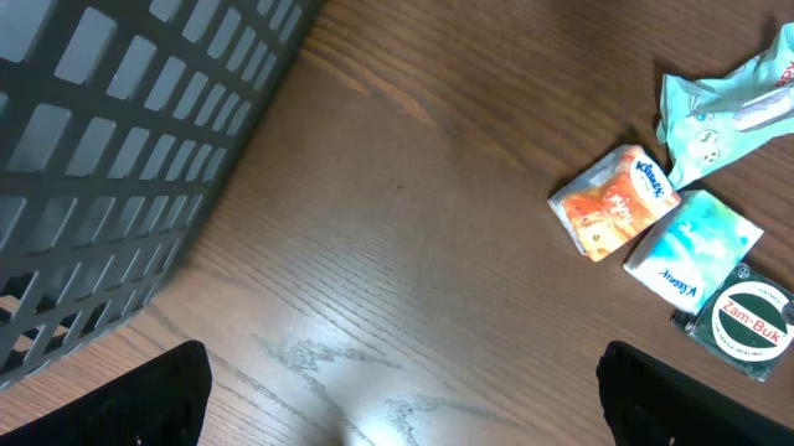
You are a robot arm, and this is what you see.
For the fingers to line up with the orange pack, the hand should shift 15 cm to the right.
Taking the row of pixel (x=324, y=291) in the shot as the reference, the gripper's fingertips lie below it.
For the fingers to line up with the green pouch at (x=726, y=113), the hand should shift 22 cm to the right.
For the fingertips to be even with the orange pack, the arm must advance 18 cm.
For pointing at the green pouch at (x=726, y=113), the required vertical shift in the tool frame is up.
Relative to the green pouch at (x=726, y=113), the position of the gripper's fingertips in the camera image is lower.
